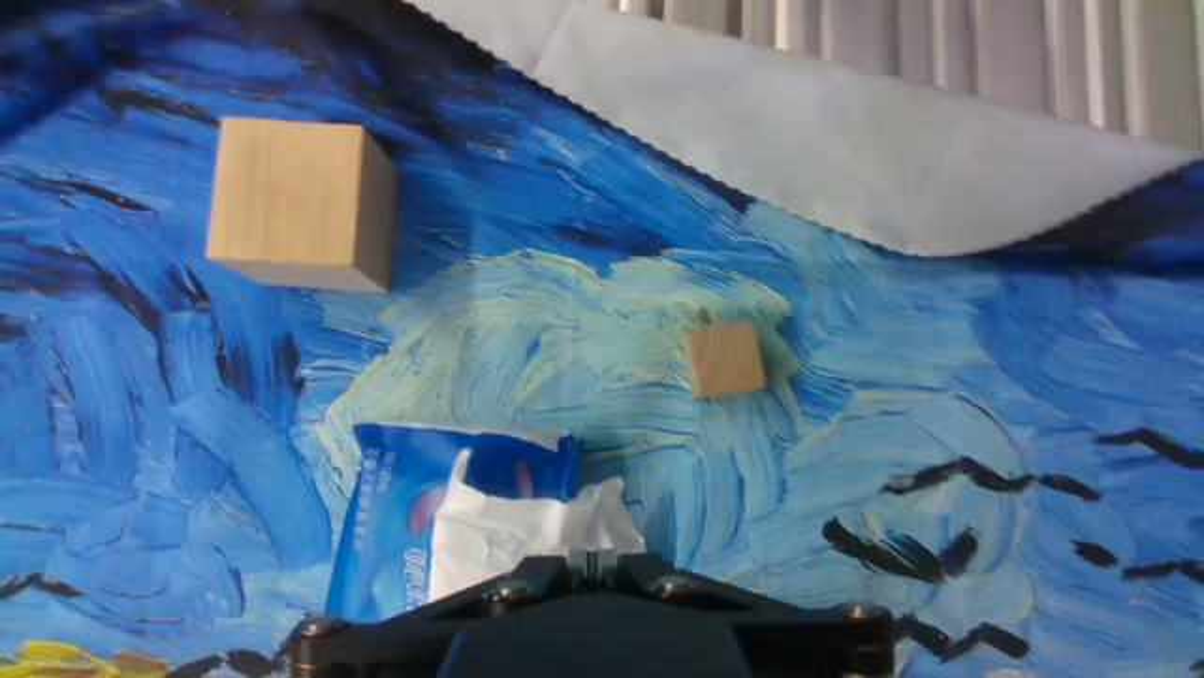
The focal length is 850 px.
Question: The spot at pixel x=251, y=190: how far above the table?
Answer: 5 centimeters

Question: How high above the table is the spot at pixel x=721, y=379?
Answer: 3 centimeters

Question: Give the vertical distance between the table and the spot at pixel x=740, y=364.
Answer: 3 centimeters

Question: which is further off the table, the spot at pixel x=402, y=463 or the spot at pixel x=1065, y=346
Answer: the spot at pixel x=402, y=463

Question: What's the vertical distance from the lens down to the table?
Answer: 39 centimeters

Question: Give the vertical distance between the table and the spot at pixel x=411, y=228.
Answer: 0 centimeters

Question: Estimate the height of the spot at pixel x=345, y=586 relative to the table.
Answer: 4 centimeters

